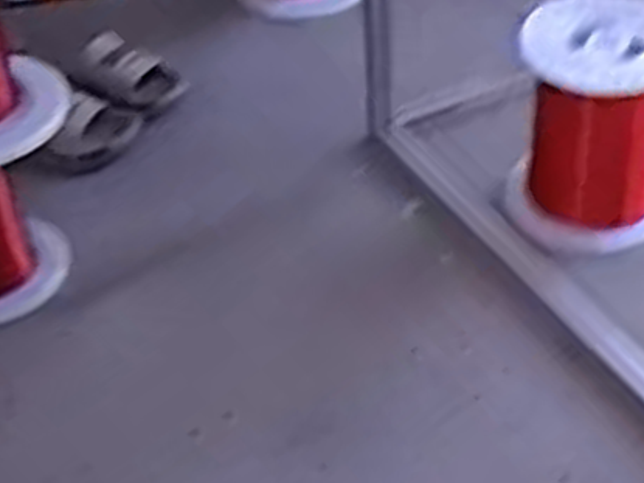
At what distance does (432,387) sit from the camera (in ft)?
4.25

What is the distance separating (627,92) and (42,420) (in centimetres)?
71.4

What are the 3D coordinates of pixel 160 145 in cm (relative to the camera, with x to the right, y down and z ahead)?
(-21.3, -12.7, 164.8)

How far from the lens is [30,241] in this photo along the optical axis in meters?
1.49

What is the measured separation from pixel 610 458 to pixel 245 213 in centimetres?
56.5

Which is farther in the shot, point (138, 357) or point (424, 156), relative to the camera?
point (424, 156)

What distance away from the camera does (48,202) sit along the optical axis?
1584 mm

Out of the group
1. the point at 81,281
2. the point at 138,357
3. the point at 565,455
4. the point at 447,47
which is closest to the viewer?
the point at 565,455

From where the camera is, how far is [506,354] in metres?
1.33

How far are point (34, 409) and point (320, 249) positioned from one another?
0.38 metres

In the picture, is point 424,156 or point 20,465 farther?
point 424,156

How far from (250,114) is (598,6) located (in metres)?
0.50

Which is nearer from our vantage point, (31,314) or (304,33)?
(31,314)

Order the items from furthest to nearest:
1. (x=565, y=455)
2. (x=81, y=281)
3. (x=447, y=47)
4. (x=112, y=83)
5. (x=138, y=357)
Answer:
(x=447, y=47)
(x=112, y=83)
(x=81, y=281)
(x=138, y=357)
(x=565, y=455)

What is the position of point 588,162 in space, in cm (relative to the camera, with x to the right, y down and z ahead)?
(31.0, -9.2, 140.8)

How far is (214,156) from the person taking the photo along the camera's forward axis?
1623 millimetres

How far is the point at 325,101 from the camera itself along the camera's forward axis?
65.60 inches

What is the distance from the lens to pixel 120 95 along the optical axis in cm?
167.2

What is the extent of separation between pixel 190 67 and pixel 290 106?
0.520ft

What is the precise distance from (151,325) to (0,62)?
0.33 meters

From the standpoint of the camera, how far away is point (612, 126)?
1379 mm

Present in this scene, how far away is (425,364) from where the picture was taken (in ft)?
4.33

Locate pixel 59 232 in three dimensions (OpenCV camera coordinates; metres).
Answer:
(-0.326, -0.011, 1.557)
